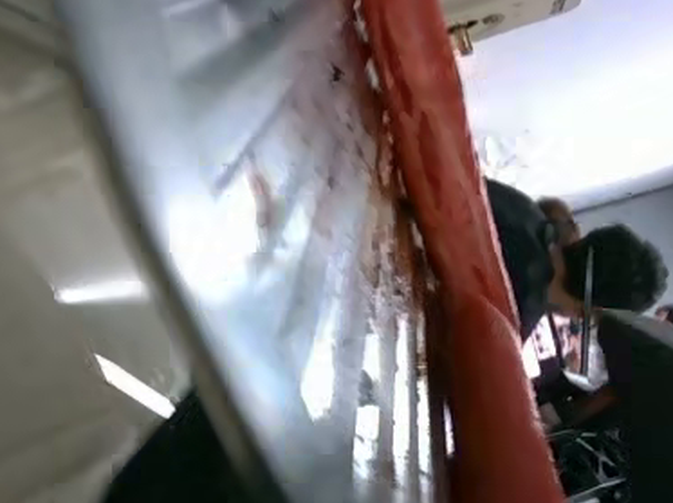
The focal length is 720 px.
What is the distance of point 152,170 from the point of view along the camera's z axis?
64 mm

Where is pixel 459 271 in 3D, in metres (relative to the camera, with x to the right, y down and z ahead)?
(0.022, 0.004, 0.124)

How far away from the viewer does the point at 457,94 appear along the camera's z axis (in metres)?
0.134

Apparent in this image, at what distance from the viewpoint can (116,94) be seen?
65mm

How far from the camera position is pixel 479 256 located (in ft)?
0.410

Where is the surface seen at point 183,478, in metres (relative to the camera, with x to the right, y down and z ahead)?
(-0.014, 0.022, 0.068)

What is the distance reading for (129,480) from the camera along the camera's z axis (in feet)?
0.227

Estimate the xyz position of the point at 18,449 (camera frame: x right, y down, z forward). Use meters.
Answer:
(-0.067, 0.042, 0.155)

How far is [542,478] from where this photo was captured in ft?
0.308

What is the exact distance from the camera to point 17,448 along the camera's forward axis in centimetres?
15.5

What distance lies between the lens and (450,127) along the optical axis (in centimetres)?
13.1

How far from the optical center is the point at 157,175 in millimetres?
64
